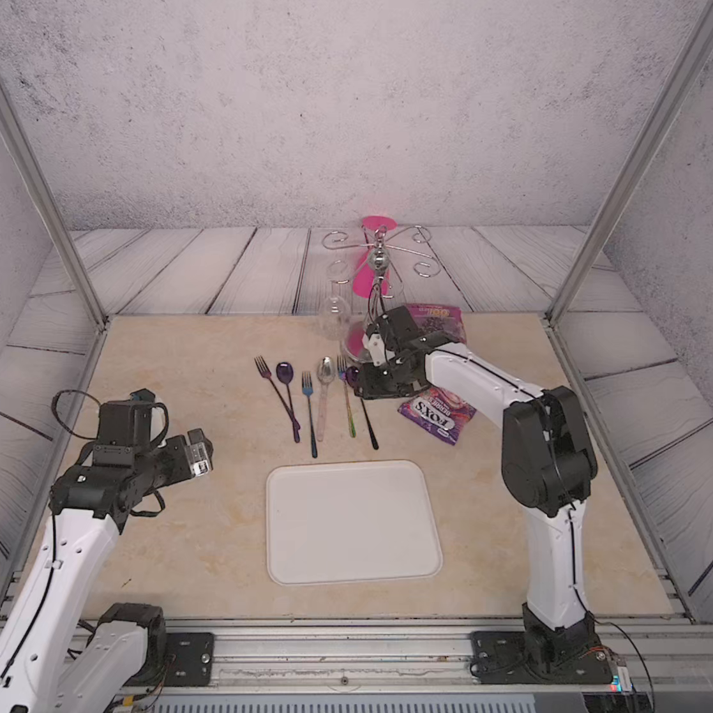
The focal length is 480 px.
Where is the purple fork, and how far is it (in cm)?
(261, 364), 112.9 cm
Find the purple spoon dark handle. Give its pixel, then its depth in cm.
(285, 371), 110.9 cm
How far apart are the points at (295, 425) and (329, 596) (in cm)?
33.8
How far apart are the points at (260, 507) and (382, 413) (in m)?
0.330
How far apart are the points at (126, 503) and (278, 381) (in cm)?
59.3
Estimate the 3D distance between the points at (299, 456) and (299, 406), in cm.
12.1
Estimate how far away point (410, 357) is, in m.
0.748
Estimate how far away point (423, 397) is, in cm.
103.2
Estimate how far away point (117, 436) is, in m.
0.588
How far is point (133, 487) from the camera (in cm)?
55.2
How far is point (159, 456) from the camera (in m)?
0.682
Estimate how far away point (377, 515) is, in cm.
89.1
